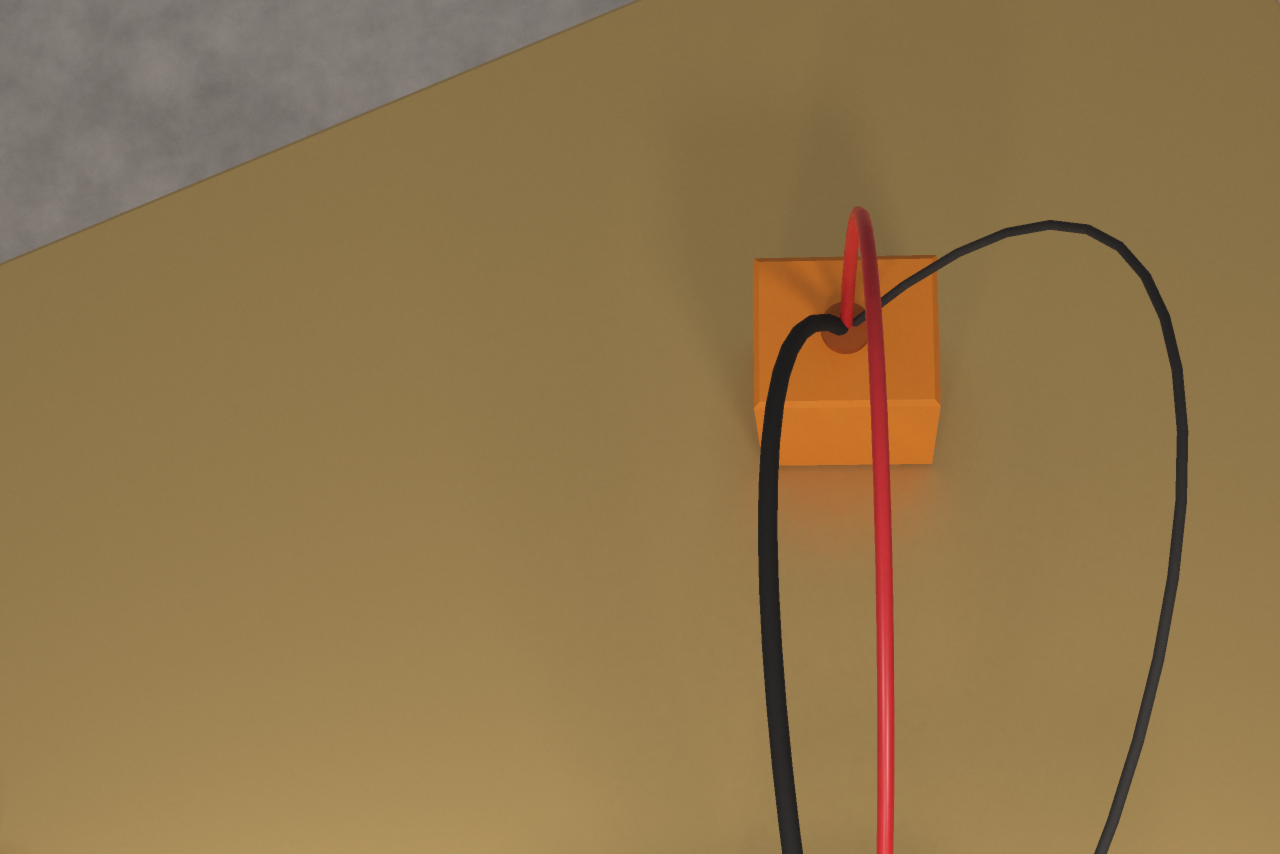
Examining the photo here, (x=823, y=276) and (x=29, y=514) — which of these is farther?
(x=29, y=514)

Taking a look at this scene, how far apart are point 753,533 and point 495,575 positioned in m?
0.102

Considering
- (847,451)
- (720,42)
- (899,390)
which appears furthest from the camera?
(720,42)

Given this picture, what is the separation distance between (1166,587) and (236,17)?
147.2 centimetres

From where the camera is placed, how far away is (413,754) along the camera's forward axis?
2.997ft

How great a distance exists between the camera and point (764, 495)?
733mm

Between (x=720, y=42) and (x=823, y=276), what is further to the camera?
(x=720, y=42)

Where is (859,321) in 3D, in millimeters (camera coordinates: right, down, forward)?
(77, -37, 832)

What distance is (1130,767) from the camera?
1.995 ft

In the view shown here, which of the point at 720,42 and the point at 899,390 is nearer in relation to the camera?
the point at 899,390

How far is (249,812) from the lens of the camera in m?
0.914

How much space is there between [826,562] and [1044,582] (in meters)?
0.083

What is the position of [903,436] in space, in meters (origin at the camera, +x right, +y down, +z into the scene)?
(0.097, 0.004, 0.878)

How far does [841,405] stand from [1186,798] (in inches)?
7.98

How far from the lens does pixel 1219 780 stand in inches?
34.85

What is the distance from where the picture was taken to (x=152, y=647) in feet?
3.059

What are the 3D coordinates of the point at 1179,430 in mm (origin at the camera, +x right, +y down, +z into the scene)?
(143, 1, 630)

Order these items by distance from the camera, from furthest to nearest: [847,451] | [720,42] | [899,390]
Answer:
[720,42]
[847,451]
[899,390]

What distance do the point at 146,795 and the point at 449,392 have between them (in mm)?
196

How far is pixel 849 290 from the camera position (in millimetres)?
809

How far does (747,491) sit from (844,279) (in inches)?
5.85

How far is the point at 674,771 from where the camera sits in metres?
0.903

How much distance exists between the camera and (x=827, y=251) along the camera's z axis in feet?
3.108
